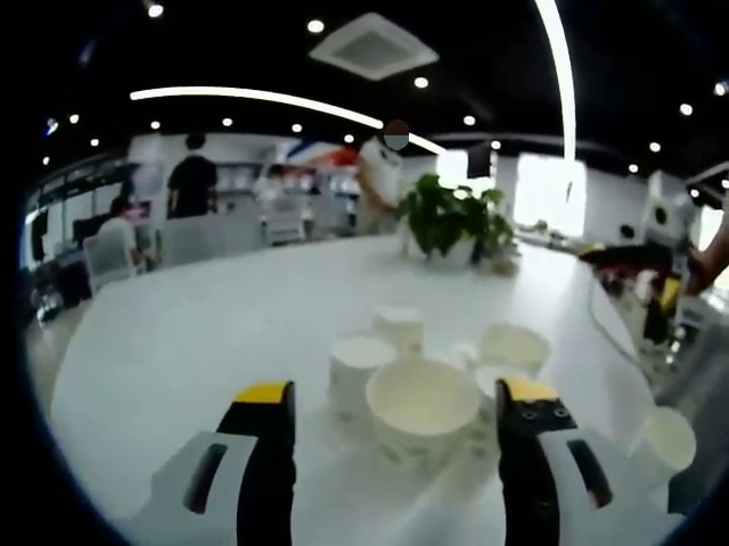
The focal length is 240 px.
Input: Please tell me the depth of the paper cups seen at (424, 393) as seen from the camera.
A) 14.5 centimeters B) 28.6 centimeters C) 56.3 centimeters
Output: A
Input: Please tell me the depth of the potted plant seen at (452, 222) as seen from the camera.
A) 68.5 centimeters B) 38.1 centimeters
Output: A
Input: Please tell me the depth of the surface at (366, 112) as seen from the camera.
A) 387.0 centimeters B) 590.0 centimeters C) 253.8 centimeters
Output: A
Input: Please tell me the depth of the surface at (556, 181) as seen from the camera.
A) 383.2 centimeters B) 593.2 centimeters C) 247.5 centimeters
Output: A
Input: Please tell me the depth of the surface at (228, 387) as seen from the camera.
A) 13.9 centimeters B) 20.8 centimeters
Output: B
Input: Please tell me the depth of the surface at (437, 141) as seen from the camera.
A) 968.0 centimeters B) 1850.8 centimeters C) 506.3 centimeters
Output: C
